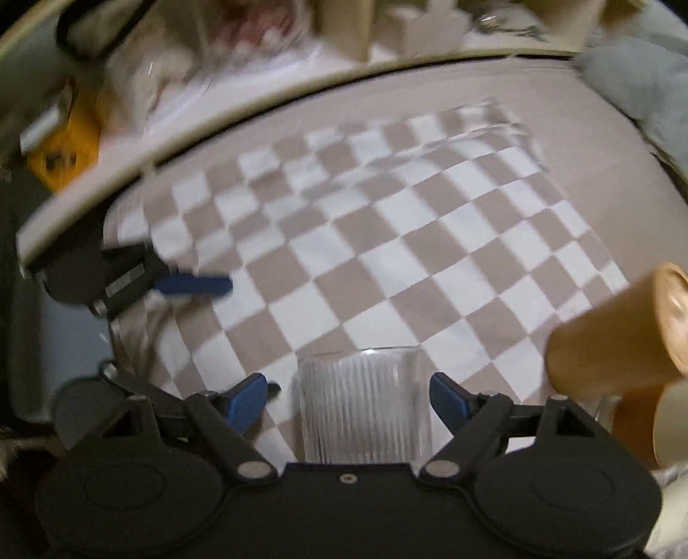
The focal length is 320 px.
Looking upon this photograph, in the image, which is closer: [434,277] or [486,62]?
[434,277]

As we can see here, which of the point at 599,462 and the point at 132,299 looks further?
the point at 132,299

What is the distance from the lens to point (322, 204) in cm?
27.2

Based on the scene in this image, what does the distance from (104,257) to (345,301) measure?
0.564 ft

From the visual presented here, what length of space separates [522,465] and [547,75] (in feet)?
2.436

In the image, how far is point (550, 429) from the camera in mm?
65

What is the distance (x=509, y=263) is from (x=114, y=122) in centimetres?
53.5

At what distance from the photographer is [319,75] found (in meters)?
0.365

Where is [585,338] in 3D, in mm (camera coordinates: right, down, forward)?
(161, 28, 177)

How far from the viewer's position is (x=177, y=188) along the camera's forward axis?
11.15 inches

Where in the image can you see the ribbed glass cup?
(363, 404)

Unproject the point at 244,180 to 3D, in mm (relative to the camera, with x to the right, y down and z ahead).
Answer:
(-109, -120, 298)

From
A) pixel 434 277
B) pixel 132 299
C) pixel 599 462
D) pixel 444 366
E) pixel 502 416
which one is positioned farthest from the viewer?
pixel 434 277

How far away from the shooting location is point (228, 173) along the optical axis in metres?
0.294

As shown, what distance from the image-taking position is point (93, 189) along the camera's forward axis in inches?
12.16

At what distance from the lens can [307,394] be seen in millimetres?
170

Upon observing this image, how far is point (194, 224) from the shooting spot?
11.33 inches

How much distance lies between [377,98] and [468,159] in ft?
0.620
